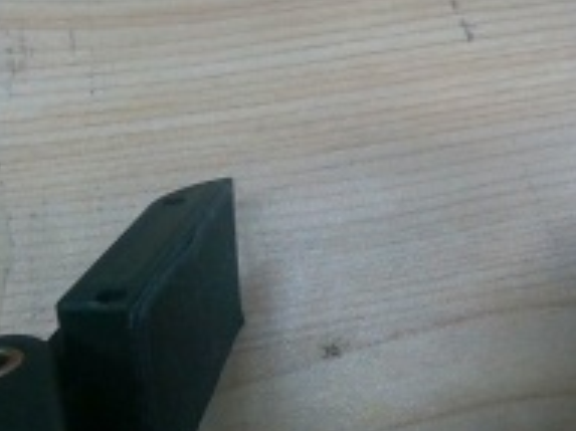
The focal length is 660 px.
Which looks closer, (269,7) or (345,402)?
(345,402)

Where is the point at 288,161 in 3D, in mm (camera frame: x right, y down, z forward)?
(0, -10, 121)

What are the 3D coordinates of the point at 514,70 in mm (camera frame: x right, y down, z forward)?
(45, -29, 125)

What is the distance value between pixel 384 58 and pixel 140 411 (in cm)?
8.8

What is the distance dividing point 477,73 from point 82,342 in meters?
0.092

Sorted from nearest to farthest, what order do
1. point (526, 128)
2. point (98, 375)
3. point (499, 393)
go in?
point (98, 375) → point (499, 393) → point (526, 128)

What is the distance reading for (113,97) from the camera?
0.436 feet

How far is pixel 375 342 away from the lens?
104mm

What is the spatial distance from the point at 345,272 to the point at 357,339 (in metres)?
0.012

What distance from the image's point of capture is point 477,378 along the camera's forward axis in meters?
0.099

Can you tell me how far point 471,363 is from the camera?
3.94 inches

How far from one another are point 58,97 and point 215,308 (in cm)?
7.0

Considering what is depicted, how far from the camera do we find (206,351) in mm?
81

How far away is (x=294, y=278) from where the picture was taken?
11.1 centimetres

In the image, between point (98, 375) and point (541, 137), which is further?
point (541, 137)

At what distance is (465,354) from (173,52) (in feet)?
0.272

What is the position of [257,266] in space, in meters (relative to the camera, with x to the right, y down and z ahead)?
(-0.005, 0.009, 0.113)

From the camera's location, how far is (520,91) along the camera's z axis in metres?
0.122

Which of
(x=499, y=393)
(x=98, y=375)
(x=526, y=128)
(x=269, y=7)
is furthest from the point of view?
(x=269, y=7)

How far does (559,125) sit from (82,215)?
0.088 metres

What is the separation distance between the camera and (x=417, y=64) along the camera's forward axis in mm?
128

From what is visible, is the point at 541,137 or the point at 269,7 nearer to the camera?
the point at 541,137

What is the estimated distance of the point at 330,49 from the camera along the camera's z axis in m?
0.132
